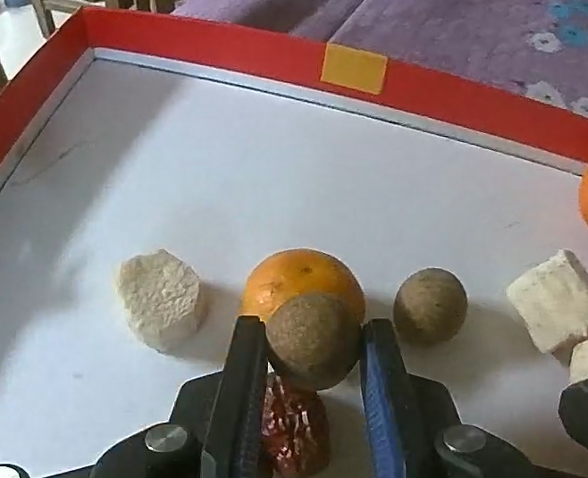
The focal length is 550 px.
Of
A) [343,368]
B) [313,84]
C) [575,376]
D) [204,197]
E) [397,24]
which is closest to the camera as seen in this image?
[343,368]

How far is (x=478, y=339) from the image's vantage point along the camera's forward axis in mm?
168

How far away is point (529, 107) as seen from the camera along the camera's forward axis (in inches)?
7.81

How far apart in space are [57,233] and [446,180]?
0.145m

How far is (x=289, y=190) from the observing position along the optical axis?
0.647 feet

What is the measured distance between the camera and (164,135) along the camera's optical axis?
20.9 centimetres

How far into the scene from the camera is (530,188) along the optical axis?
20.4 cm

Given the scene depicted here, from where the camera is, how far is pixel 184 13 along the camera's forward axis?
279 millimetres

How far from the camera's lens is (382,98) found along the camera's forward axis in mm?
215

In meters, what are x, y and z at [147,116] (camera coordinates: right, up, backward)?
(-0.060, 0.049, -0.213)

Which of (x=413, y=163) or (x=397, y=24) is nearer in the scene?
(x=413, y=163)

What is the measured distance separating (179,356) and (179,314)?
0.058 feet

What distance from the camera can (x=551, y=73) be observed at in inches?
10.41

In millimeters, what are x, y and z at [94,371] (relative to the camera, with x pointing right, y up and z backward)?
(-61, -41, -157)

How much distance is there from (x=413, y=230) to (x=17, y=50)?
1569mm

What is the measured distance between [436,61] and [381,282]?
5.68 inches

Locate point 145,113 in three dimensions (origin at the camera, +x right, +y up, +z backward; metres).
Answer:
(-0.061, 0.051, -0.215)

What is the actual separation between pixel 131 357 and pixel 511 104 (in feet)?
0.545

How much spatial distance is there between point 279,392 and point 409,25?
0.221 meters

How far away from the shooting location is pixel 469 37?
0.913ft

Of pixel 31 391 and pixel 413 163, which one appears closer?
pixel 31 391

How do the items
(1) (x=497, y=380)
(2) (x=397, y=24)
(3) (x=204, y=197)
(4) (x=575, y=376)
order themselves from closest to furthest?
(4) (x=575, y=376), (1) (x=497, y=380), (3) (x=204, y=197), (2) (x=397, y=24)

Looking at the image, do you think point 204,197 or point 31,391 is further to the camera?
point 204,197
